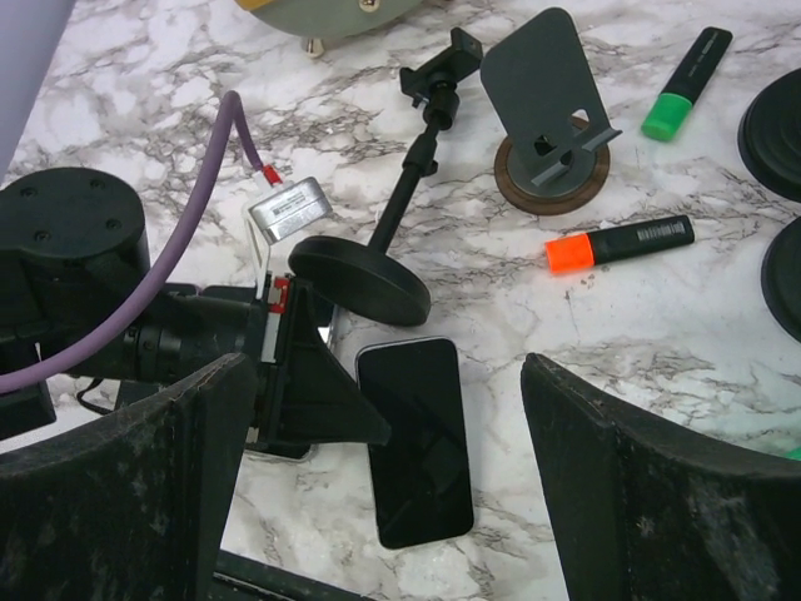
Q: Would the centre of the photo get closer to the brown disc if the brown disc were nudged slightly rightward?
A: no
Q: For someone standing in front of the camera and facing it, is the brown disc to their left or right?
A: left
